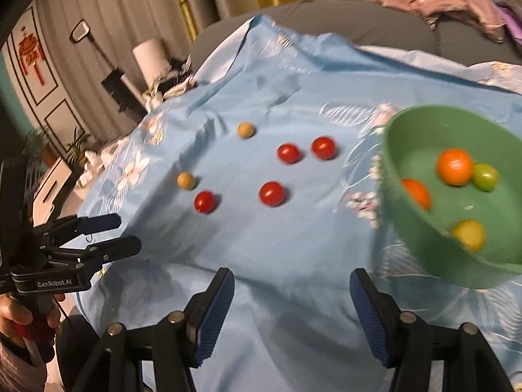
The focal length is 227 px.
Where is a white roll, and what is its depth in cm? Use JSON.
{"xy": [147, 60], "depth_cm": 80.0}
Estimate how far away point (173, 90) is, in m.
0.608
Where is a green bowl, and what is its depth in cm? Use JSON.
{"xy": [477, 265], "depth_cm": 10.1}
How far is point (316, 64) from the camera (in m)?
0.484
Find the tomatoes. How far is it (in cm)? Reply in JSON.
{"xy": [272, 194], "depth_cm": 23.7}
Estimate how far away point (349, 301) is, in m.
0.142
